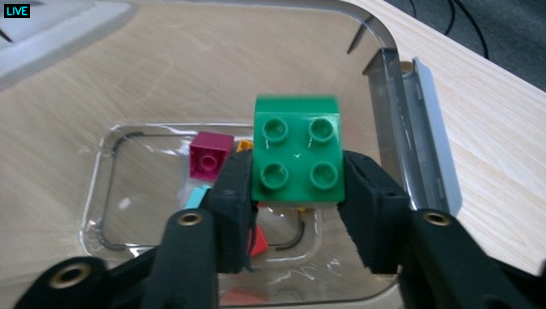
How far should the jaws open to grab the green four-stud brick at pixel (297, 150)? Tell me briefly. My estimate is 30 mm.
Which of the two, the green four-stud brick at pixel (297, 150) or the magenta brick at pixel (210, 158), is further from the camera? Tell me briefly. The magenta brick is more distant.
